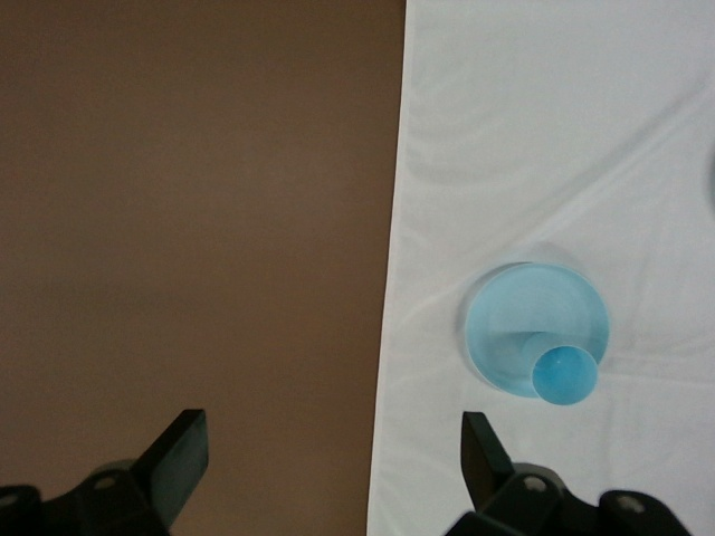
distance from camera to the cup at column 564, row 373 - 0.53 meters
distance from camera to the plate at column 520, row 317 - 0.59 meters
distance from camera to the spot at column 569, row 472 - 0.61 meters
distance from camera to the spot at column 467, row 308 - 0.60 meters
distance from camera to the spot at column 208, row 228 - 0.63 meters
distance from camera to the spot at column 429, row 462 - 0.63 meters
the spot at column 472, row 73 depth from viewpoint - 0.56 meters
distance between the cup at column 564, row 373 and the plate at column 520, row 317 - 0.09 meters
